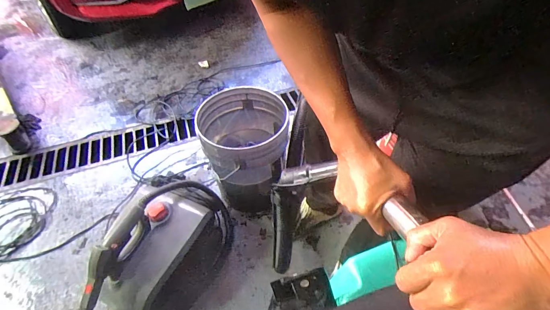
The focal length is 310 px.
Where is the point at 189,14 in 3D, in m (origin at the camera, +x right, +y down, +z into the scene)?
(-0.602, -0.982, 2.198)

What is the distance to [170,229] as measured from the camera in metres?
0.946

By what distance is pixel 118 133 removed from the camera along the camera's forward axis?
5.002 feet

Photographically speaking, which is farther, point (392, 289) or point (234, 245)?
point (234, 245)

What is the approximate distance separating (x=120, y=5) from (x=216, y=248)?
1.445 metres

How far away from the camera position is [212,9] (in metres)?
2.271

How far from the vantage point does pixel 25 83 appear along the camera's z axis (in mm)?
1669

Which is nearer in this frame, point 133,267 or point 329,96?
point 329,96

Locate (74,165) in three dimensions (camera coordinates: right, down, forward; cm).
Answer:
(-88.2, 4.7, 138.0)

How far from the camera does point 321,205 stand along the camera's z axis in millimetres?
1153

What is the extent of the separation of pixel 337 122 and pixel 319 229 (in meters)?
0.809

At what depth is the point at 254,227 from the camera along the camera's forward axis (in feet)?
4.023

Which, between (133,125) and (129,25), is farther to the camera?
(129,25)

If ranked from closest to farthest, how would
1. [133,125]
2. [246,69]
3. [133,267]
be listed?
[133,267], [133,125], [246,69]

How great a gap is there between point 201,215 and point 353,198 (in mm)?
669

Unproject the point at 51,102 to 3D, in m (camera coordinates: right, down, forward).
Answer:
(-1.138, -0.265, 1.594)

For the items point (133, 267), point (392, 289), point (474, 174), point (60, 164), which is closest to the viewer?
point (474, 174)

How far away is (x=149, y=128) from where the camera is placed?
1.562m

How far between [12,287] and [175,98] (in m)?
1.054

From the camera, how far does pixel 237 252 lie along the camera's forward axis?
3.738ft

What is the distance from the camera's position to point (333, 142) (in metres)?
0.473

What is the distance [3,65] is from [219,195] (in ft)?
4.983

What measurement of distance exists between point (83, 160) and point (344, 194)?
134.0 cm
